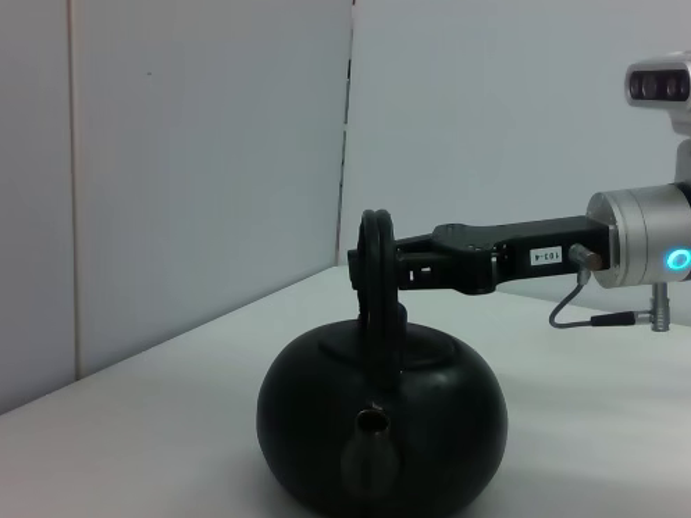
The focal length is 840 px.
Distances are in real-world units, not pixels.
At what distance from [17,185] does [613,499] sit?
393 mm

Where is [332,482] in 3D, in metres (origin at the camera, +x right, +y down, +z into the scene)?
(-0.006, 0.108, 0.404)

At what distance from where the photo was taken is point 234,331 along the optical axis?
71.0 centimetres

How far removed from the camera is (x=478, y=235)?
0.47m

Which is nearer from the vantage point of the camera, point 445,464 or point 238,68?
point 445,464

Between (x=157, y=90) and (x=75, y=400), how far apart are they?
0.749 feet

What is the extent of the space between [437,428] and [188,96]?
0.36m

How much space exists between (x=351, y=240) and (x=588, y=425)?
1.418ft

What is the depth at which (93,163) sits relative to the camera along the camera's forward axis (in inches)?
22.43

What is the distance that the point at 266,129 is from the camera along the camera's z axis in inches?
30.13

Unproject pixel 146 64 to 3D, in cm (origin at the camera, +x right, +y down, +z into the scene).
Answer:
(-14.0, -13.7, 60.1)

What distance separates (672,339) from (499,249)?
1.226 ft

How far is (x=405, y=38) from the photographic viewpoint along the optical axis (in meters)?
0.87

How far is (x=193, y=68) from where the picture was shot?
0.65 m

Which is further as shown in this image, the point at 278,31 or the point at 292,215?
the point at 292,215

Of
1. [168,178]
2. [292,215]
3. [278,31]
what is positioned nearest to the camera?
[168,178]

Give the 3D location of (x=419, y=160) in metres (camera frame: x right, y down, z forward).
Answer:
(0.077, -0.104, 0.894)

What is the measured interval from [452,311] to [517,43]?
26.5 centimetres

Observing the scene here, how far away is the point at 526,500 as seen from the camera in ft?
1.53

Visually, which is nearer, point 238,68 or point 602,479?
point 602,479

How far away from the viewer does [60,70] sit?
52.9 centimetres

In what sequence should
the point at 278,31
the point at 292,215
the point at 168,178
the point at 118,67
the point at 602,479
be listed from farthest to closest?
1. the point at 292,215
2. the point at 278,31
3. the point at 168,178
4. the point at 118,67
5. the point at 602,479

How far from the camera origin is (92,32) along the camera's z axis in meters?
0.55
